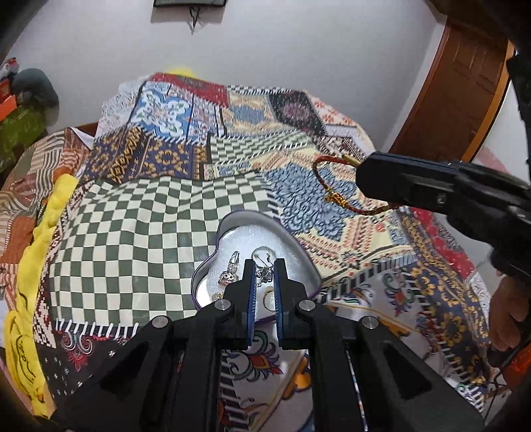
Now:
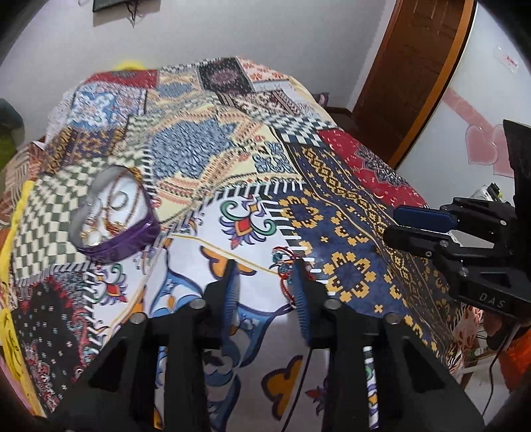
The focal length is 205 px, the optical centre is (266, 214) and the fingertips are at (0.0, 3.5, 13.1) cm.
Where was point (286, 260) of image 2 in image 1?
[424, 322]
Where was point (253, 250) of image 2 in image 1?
[407, 316]
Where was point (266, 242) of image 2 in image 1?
[412, 308]
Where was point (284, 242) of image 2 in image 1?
[421, 308]
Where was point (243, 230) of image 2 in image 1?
[401, 300]
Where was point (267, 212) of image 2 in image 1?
[407, 283]
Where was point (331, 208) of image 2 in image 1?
[434, 277]
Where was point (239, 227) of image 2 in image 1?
[398, 298]
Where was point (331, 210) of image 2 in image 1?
[435, 279]
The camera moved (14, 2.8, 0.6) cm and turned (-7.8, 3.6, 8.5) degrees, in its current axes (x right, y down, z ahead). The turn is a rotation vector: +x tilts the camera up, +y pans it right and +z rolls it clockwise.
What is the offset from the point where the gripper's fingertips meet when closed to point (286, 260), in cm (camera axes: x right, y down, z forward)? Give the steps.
In image 1: (424, 322)
Lens distortion: too large to triangulate
Depth by eye ≈ 14.6 cm
Right of the camera = (x - centre x) · depth / focal length = (286 - 266) · 14.6 / 205 = 1.4 cm
Down from the camera = (y - centre y) · depth / focal length = (260 - 214) · 14.6 / 205 = 3.3 cm
Offset = (right, down, depth) - fingertips = (1.4, 3.3, 14.6) - (0.0, 3.5, 13.1) = (1.4, -0.2, 1.5) cm
Would closing now pinch that exact spot? maybe
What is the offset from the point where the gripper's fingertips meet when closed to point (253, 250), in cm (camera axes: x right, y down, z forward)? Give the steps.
In image 1: (407, 316)
Lens distortion: too large to triangulate
Depth by eye ≈ 14.8 cm
Right of the camera = (x - centre x) · depth / focal length = (253 - 266) · 14.8 / 205 = -0.9 cm
Down from the camera = (y - centre y) · depth / focal length = (250 - 214) · 14.8 / 205 = 2.6 cm
Offset = (right, down, depth) - fingertips = (-0.9, 2.6, 14.8) - (0.0, 3.5, 13.1) = (-0.9, -0.9, 1.7) cm
Would closing now pinch that exact spot? no
